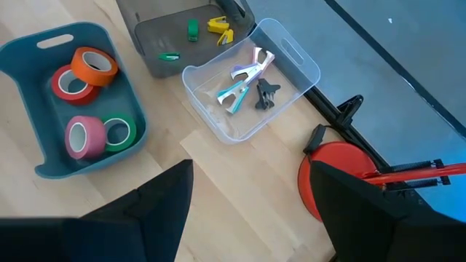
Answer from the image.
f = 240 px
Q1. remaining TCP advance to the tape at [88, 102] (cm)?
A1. ~27.6 cm

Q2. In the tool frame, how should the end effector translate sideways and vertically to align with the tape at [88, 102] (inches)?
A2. left 9.6 in / down 1.4 in

